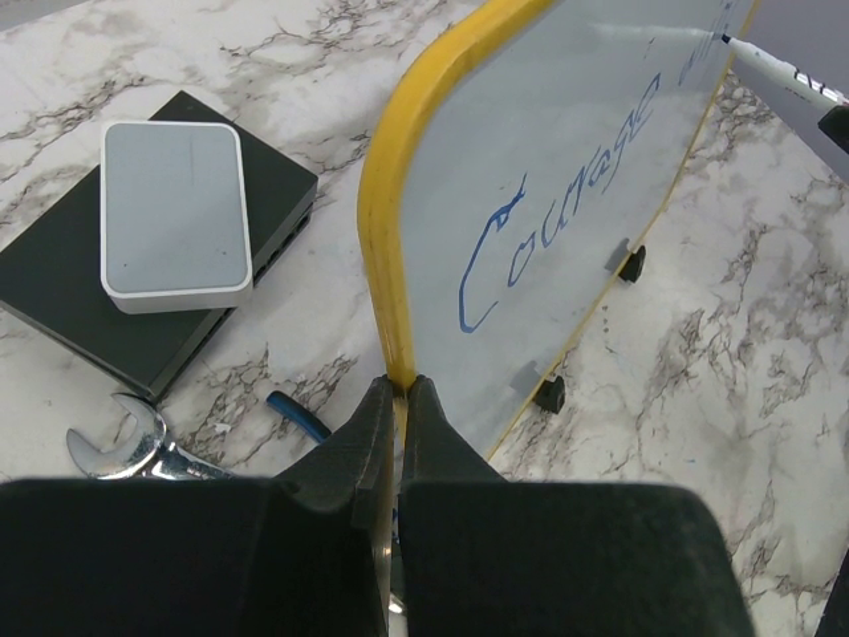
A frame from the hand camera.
Pulling the marker at (776, 69) toward the side edge of the photo it's farthest from: left or right? -> left
If the aim is to nudge the marker at (776, 69) so it ends up nearer the wrench at (151, 454), should the gripper contact the marker at (776, 69) on its right or left side from the camera's perspective? -> right
Would a gripper nudging the wrench at (151, 454) straight to the image's vertical midline push it right or left? -> right
